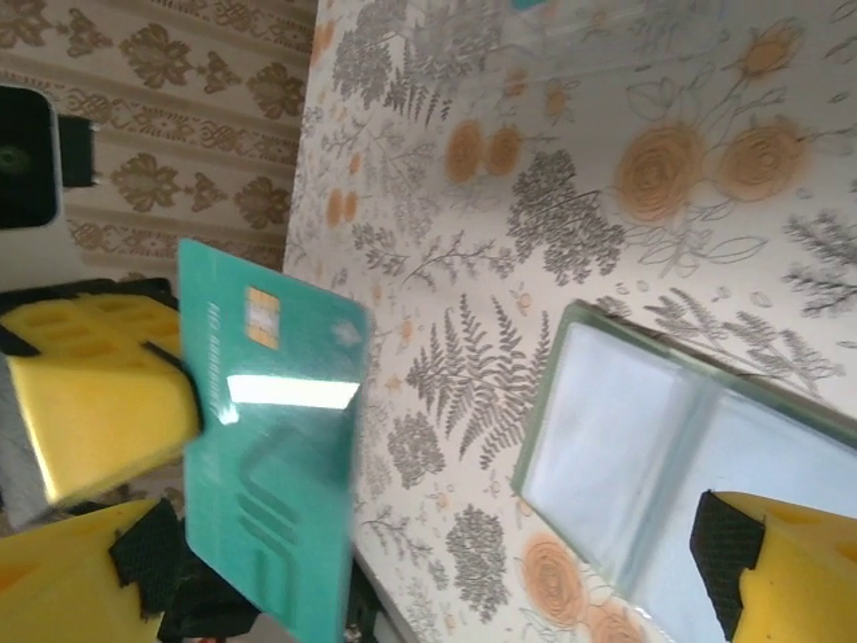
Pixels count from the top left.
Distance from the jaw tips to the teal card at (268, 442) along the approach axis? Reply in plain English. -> The fingertips would draw even with the teal card at (268, 442) after a forward move of 1.9cm.
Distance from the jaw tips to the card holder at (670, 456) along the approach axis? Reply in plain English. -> The fingertips would draw even with the card holder at (670, 456) after a forward move of 8.8cm.
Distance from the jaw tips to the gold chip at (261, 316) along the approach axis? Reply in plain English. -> The fingertips would draw even with the gold chip at (261, 316) after a forward move of 2.3cm.
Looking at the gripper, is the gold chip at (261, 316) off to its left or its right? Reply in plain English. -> Measured against the claw, the gold chip at (261, 316) lies left.
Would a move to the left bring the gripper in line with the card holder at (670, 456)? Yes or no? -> no
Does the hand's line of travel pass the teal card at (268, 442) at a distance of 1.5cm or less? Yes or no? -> no
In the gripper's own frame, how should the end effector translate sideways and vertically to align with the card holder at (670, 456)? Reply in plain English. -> To line the gripper up with the card holder at (670, 456) in its own frame, it should move 9.0cm to the right and 5.9cm down.
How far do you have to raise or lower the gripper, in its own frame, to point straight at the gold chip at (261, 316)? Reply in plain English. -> In the end effector's frame, the vertical correction needed to align with the gold chip at (261, 316) is 3.0cm up.
